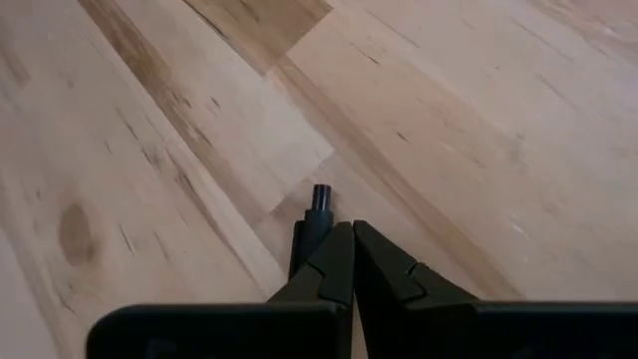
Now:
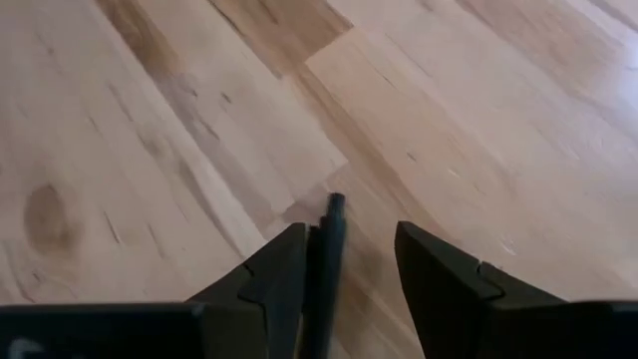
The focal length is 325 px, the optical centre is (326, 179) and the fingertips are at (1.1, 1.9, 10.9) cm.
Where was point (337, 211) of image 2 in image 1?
[322, 203]
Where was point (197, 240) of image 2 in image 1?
[197, 244]
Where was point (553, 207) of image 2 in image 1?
[567, 173]
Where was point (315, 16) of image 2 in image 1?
[294, 5]
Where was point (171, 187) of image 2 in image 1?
[173, 195]
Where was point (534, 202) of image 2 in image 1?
[544, 170]
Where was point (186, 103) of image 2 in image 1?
[181, 113]
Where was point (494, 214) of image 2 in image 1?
[498, 189]
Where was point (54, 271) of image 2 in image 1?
[84, 281]
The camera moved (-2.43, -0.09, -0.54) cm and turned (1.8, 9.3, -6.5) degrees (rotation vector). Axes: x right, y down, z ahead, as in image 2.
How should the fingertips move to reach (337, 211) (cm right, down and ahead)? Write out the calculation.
Same point in image 1: (322, 203)
Lens distortion: small
Corrected for the turn = (322, 203) rotated by (-1.8, -9.3, 6.5) degrees = (265, 210)
Parallax in x = 265 - 337 = -72 px
Pixels from centre = 265 - 326 = -61 px
Depth = (focal length × move right - pixels from centre × move ahead) / parallax = (325 × (-2.43) - (-61) × (-0.54)) / (-72) = (-789.75 - 32.94) / (-72) = -822.69 / (-72) = 11.4 cm
Right of the camera = (x - centre x) × depth / focal length = (337 - 326) × 11.4 / 325 = 0.4 cm
Down from the camera = (y - centre y) × depth / focal length = (211 - 179) × 11.4 / 325 = 1.1 cm
Offset = (right, down, depth) - fingertips = (0.4, 1.1, 11.4) - (1.1, 1.9, 10.9) = (-0.7, -0.8, 0.5) cm
Would closing now pinch that exact spot? maybe
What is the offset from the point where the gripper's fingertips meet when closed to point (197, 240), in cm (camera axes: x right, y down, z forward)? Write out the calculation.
Same point in image 1: (197, 244)
Lens distortion: small
Corrected for the turn = (197, 244) rotated by (-1.8, -9.3, 6.5) degrees = (122, 241)
Parallax in x = 122 - 197 = -75 px
Pixels from centre = 122 - 326 = -204 px
Depth = (focal length × move right - pixels from centre × move ahead) / parallax = (325 × (-2.43) - (-204) × (-0.54)) / (-75) = (-789.75 - 110.16) / (-75) = -899.91 / (-75) = 12.0 cm
Right of the camera = (x - centre x) × depth / focal length = (197 - 326) × 12.0 / 325 = -4.8 cm
Down from the camera = (y - centre y) × depth / focal length = (240 - 179) × 12.0 / 325 = 2.3 cm
Offset = (right, down, depth) - fingertips = (-4.8, 2.3, 12.0) - (1.1, 1.9, 10.9) = (-5.9, 0.4, 1.1) cm
Would closing now pinch that exact spot? no
